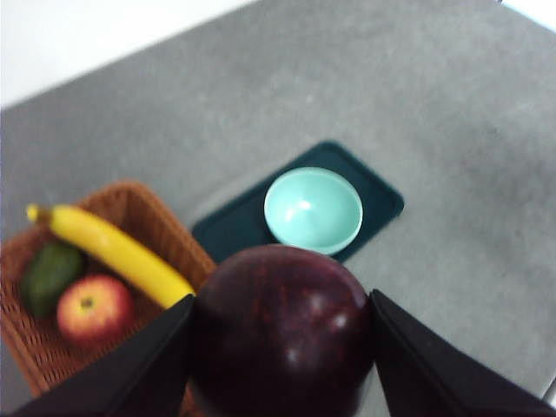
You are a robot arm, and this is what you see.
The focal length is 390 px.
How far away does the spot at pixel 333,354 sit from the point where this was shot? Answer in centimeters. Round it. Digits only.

10

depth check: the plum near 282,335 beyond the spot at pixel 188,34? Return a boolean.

False

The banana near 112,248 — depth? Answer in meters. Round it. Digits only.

0.43

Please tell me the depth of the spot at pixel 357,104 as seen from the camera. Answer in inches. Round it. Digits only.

26

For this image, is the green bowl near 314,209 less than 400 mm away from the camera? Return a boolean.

False

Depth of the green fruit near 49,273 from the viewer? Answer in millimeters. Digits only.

411

